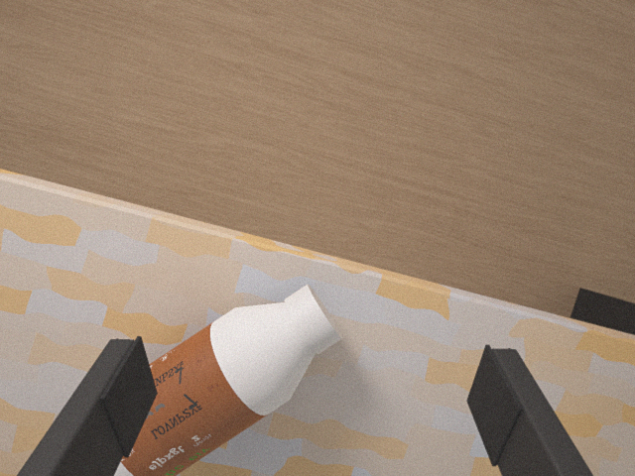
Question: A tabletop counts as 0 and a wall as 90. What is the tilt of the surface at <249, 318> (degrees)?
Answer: approx. 67 deg

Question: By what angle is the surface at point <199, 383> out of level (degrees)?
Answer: approx. 25 deg

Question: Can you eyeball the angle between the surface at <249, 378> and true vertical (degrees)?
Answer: approx. 87 deg

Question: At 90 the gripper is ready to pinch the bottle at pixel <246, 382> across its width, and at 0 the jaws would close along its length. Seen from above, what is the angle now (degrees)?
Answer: approx. 35 deg

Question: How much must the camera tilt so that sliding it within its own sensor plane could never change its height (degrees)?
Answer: approx. 7 deg

